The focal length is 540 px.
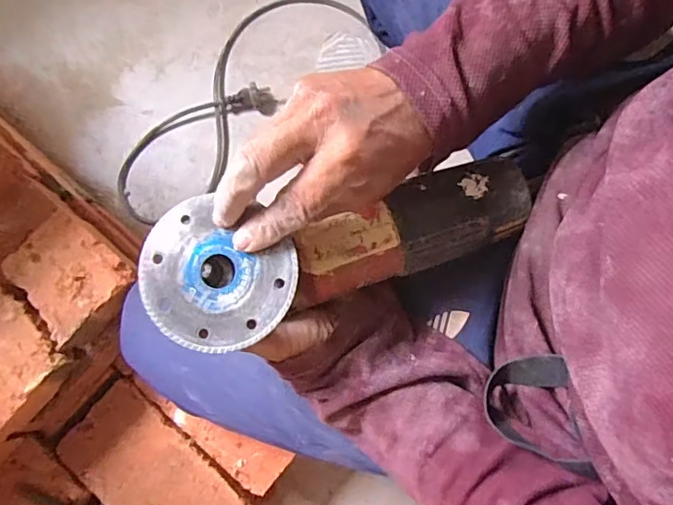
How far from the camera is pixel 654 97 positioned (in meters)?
0.286

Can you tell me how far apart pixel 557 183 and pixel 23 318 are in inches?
18.18

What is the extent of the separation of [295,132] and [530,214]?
0.620 feet

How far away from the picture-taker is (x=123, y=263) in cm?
50.0

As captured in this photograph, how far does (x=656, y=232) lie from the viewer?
244mm

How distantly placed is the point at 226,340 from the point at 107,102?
0.553 m

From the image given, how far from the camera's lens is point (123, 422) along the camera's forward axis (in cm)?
56.7

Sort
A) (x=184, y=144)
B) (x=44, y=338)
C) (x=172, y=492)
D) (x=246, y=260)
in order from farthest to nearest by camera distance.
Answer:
(x=184, y=144) > (x=172, y=492) > (x=44, y=338) > (x=246, y=260)

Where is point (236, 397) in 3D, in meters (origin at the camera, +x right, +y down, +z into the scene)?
(-0.079, 0.115, 0.425)

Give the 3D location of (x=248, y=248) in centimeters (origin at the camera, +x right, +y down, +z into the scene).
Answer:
(-4.9, -0.2, 30.1)

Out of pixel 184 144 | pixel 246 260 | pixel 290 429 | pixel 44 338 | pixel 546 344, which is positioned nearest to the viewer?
pixel 246 260

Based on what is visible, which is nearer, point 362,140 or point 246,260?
point 362,140

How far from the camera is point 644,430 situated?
8.58 inches

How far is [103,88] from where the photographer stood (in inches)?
28.73

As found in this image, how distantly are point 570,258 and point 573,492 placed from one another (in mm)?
140

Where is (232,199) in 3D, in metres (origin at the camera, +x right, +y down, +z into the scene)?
(-0.055, -0.028, 0.283)

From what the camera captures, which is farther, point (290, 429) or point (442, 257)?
point (290, 429)

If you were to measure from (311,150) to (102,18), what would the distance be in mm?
631

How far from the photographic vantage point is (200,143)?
723 mm

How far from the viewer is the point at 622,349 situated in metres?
0.237

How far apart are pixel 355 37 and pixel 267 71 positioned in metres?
0.131

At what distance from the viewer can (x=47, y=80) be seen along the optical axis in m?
0.735
